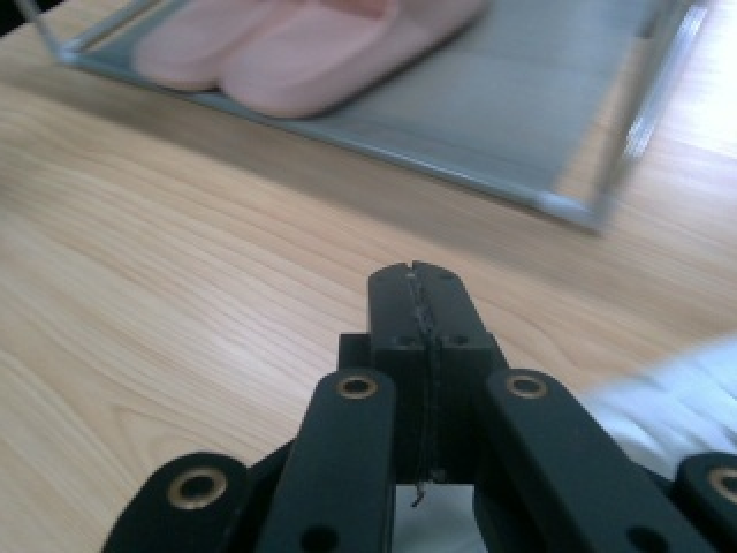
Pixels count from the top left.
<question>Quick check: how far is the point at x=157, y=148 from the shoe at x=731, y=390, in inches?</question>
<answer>approx. 14.3in</answer>
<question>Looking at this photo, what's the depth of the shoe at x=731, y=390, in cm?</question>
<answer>approx. 19.9cm</answer>
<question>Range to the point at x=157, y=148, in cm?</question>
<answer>approx. 35.6cm</answer>
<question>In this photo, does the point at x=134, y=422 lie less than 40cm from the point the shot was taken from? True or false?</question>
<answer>true</answer>
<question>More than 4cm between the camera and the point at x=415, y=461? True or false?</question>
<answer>true</answer>
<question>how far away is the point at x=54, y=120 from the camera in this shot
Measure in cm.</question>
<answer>approx. 39.8cm</answer>
